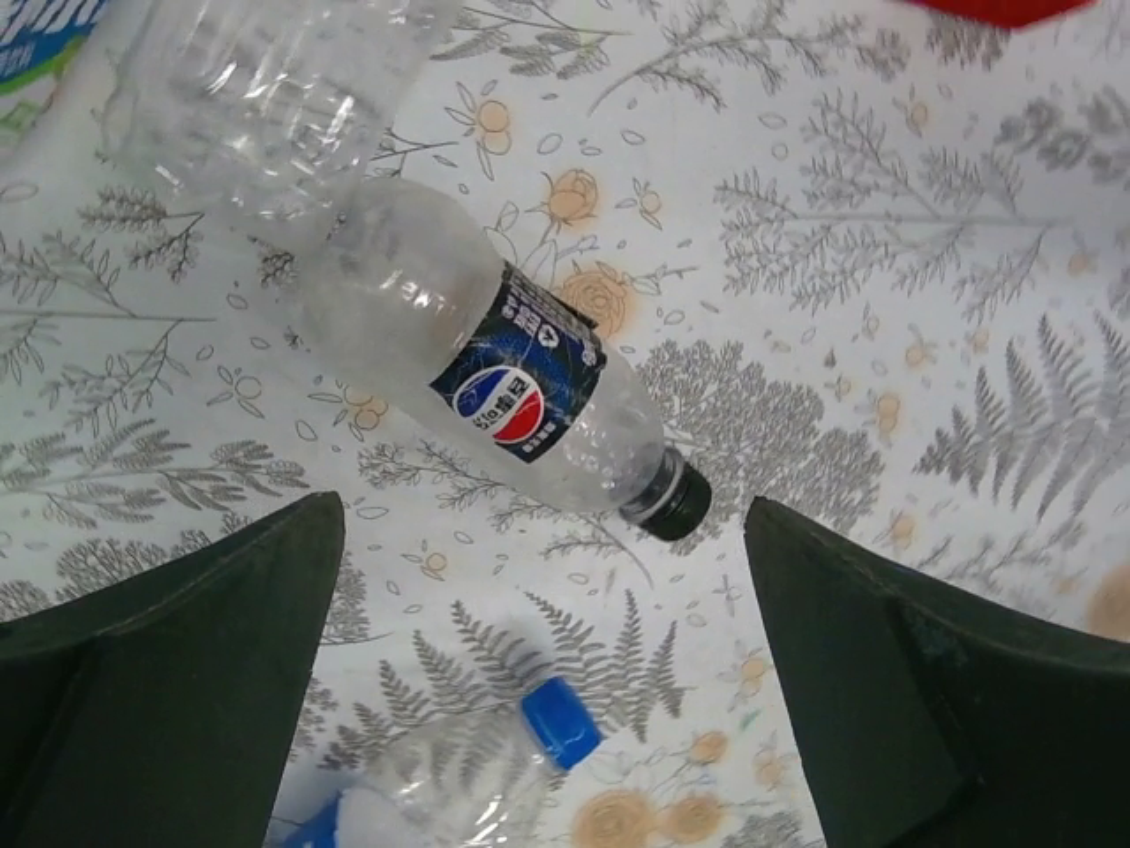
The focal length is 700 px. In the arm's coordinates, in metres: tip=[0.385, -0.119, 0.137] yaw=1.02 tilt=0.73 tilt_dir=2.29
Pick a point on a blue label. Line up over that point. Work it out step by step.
Blue label: at (523, 378)
Where the gripper would land: (494, 451)
Error right in the image: about 0.007 m
Error up in the image: about 0.023 m
Image right, in the arm's axes = (cos(yaw), sin(yaw)) = (cos(1.02), sin(1.02)) = (0.523, 0.852)
Image up, in the arm's axes = (-sin(yaw), cos(yaw)) = (-0.852, 0.523)
Move = error right * image right + error up * image up = 0.007 * (0.523, 0.852) + 0.023 * (-0.852, 0.523) = (-0.016, 0.018) m
Goal = tip + move = (0.385, -0.119) + (-0.016, 0.018) = (0.369, -0.101) m
Distance to move = sqrt((-0.016)^2 + 0.018^2) = 0.024 m
Lined up before the move (within 0.02 m)? 0.024 >= 0.02, so no
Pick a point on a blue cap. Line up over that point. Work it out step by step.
Blue cap: at (558, 719)
Where the gripper would land: (494, 451)
Error right in the image: about 0.025 m
Error up in the image: about -0.103 m
Image right, in the arm's axes = (cos(yaw), sin(yaw)) = (cos(1.02), sin(1.02)) = (0.523, 0.852)
Image up, in the arm's axes = (-sin(yaw), cos(yaw)) = (-0.852, 0.523)
Move = error right * image right + error up * image up = 0.025 * (0.523, 0.852) + (-0.103) * (-0.852, 0.523) = (0.101, -0.033) m
Goal = tip + move = (0.385, -0.119) + (0.101, -0.033) = (0.486, -0.152) m
Distance to move = sqrt(0.101^2 + (-0.033)^2) = 0.106 m
Lined up before the move (within 0.02 m)? 0.106 >= 0.02, so no
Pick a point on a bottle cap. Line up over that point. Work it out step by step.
Bottle cap: at (677, 520)
Where the gripper would land: (494, 451)
Error right in the image: about 0.067 m
Error up in the image: about -0.031 m
Image right, in the arm's axes = (cos(yaw), sin(yaw)) = (cos(1.02), sin(1.02)) = (0.523, 0.852)
Image up, in the arm's axes = (-sin(yaw), cos(yaw)) = (-0.852, 0.523)
Move = error right * image right + error up * image up = 0.067 * (0.523, 0.852) + (-0.031) * (-0.852, 0.523) = (0.061, 0.041) m
Goal = tip + move = (0.385, -0.119) + (0.061, 0.041) = (0.446, -0.078) m
Distance to move = sqrt(0.061^2 + 0.041^2) = 0.073 m
Lined up before the move (within 0.02 m)? 0.073 >= 0.02, so no
